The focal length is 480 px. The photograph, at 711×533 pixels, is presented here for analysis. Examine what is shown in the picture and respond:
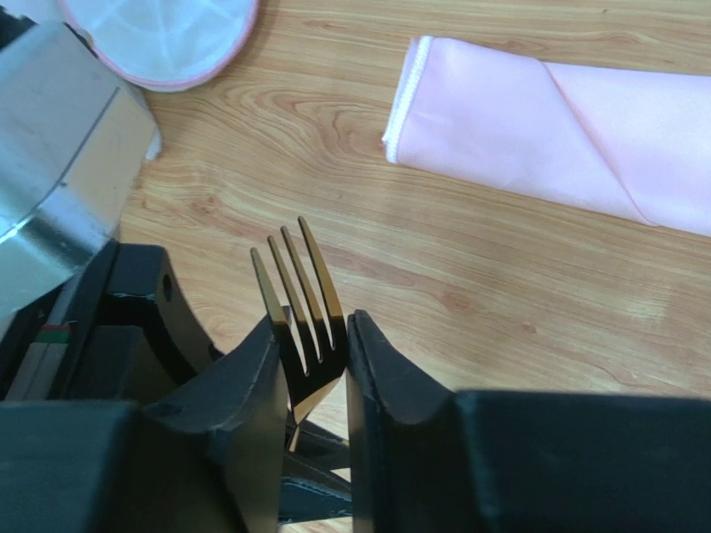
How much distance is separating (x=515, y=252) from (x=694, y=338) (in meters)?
0.110

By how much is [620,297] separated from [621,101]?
11.7 cm

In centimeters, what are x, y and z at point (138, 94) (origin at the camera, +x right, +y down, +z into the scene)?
(-20.3, -16.0, 42.7)

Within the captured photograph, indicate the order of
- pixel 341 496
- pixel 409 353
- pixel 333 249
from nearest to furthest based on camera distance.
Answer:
pixel 341 496, pixel 409 353, pixel 333 249

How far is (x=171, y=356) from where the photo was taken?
12.4 centimetres

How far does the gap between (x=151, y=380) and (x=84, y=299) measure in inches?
1.00

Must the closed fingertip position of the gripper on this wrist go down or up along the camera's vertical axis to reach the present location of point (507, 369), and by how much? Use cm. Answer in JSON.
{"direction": "down", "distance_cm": 5.2}

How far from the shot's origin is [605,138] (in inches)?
11.59

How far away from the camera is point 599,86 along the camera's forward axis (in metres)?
0.298

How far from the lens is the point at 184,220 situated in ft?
1.391

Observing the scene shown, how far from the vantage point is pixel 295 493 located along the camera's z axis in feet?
0.521

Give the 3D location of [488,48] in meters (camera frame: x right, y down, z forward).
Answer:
(0.088, -0.145, 0.324)

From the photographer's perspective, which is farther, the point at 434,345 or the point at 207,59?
the point at 207,59

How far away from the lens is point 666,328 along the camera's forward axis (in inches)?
11.69

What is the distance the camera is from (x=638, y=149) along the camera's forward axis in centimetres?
28.8

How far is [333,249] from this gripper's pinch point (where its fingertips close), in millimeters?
225

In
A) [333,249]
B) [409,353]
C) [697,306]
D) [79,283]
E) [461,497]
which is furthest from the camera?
[333,249]

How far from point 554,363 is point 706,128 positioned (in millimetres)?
157

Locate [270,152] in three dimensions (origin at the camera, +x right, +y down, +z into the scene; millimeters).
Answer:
(-72, -96, 396)

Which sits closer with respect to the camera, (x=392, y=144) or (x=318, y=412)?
(x=392, y=144)

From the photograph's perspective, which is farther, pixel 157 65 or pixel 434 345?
pixel 157 65

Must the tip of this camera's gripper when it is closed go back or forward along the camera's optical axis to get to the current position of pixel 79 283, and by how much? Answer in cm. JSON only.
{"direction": "back", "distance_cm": 3.5}

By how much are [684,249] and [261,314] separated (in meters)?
0.292

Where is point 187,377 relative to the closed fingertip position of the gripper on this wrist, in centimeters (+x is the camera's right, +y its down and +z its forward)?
(-3.4, 1.5, -1.8)

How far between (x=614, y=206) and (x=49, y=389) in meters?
0.300

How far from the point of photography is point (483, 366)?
331 mm

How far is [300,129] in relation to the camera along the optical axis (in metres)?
0.387
